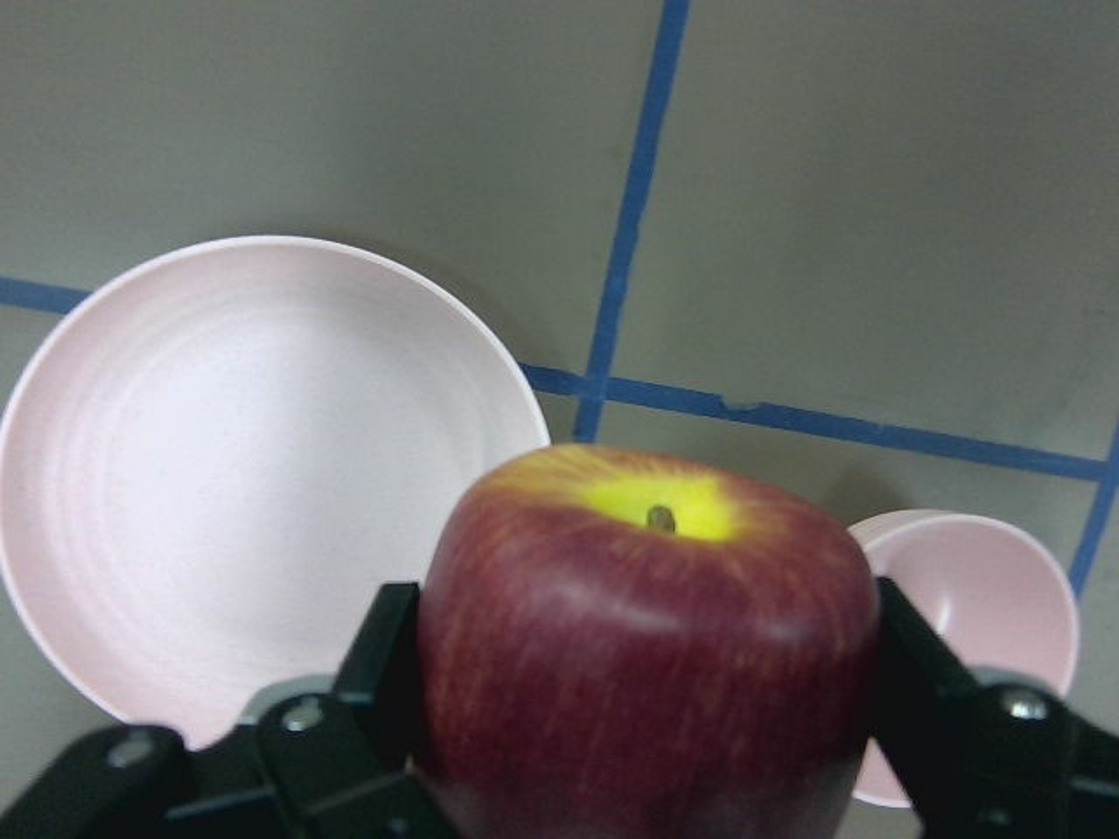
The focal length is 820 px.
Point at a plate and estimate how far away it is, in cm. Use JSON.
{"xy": [247, 437], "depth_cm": 31.1}
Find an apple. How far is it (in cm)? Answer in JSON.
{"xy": [647, 630], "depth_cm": 10.4}
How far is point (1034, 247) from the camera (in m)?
0.345
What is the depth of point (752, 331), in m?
0.334
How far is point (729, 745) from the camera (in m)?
0.102
